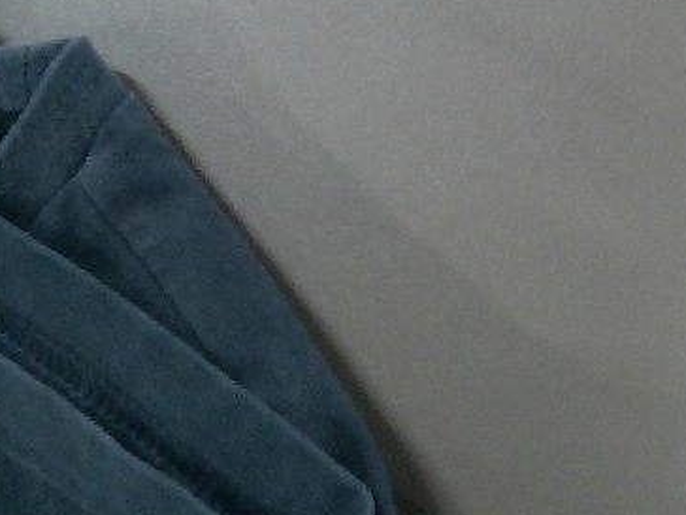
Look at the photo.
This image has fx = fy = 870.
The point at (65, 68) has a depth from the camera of 0.18 m.
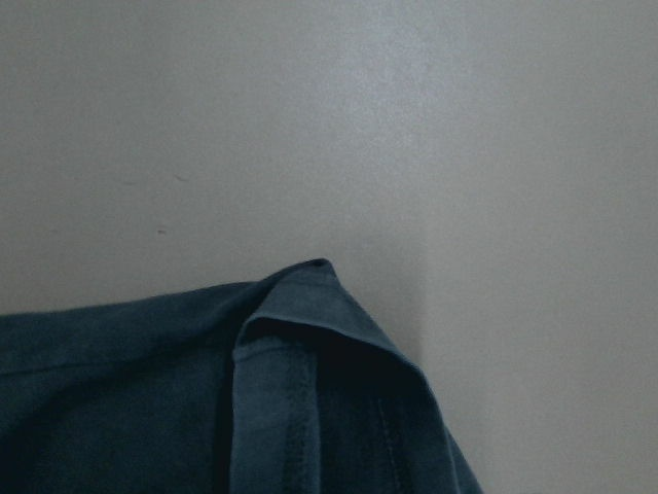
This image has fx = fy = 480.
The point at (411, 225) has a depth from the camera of 0.20 m.
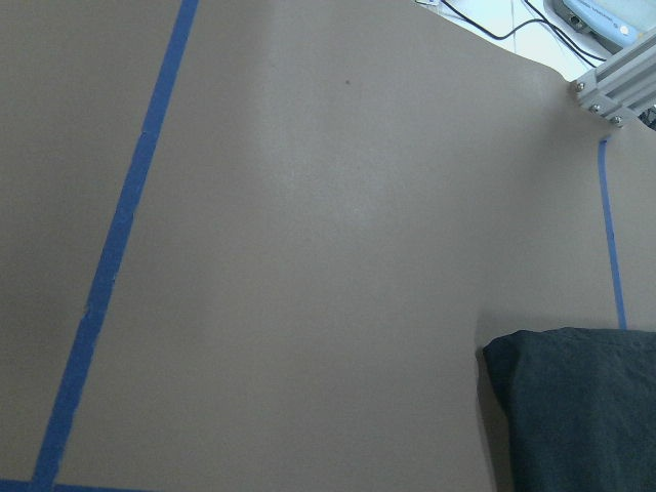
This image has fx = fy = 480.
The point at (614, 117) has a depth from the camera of 0.48 m.
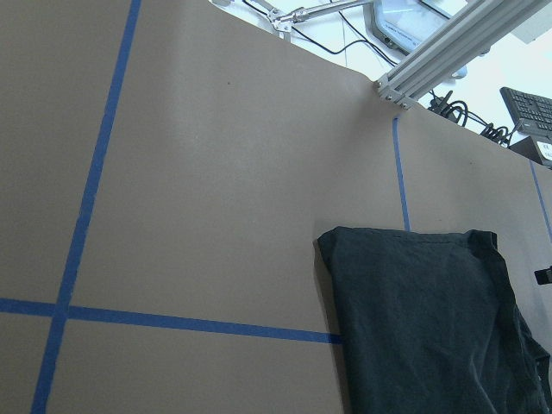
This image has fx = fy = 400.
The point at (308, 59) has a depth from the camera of 0.58 m.
